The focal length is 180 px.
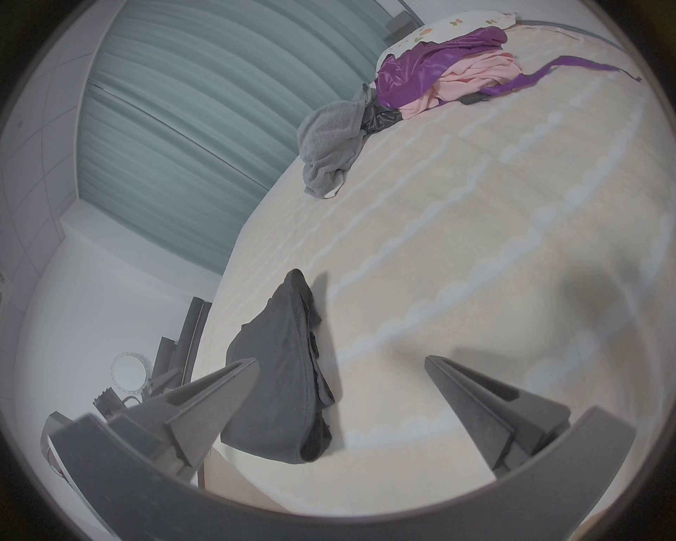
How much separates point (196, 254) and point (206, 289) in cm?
51.1

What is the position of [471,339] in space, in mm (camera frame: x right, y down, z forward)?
(86, 44, 97)

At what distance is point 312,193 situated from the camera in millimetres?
362

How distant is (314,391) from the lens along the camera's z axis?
0.484 feet

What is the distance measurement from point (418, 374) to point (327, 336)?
106 mm

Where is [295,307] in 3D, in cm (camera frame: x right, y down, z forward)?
(-4.7, 4.1, 20.0)

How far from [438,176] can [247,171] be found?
167.6cm

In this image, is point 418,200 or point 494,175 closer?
point 494,175

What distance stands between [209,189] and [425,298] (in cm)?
199.6

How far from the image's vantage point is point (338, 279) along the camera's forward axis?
0.726ft

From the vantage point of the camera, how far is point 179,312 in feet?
6.755

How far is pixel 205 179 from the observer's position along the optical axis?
1347mm

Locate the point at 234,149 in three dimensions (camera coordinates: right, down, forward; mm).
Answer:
(-847, -996, 1204)

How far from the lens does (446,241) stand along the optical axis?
0.452 feet

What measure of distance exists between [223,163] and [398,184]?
1.710 metres

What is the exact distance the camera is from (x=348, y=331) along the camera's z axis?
176 millimetres

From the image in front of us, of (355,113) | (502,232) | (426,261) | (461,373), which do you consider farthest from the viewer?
(355,113)

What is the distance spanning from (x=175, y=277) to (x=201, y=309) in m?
0.568

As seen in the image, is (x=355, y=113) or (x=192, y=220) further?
(x=192, y=220)

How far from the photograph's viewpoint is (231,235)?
6.217 feet

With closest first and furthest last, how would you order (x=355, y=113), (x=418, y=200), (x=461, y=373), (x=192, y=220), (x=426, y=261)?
(x=461, y=373) < (x=426, y=261) < (x=418, y=200) < (x=355, y=113) < (x=192, y=220)

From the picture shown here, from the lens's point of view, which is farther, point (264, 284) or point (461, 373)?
point (264, 284)

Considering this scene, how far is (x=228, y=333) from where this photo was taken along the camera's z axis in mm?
477
